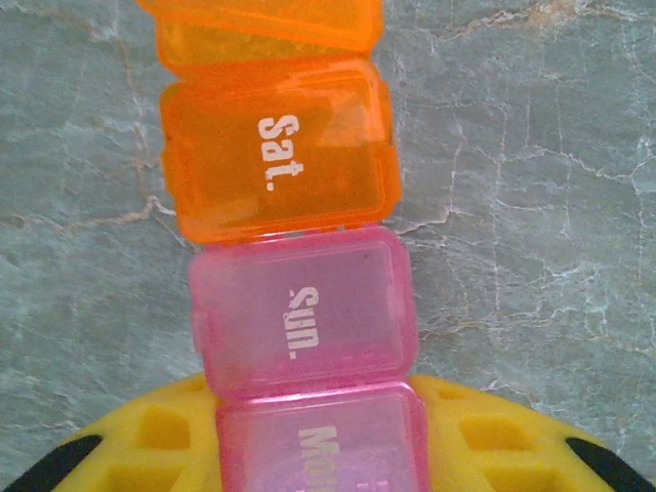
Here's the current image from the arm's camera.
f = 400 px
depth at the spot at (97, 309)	150 millimeters.
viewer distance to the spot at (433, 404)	75 millimeters.
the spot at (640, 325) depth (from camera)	127 millimeters.
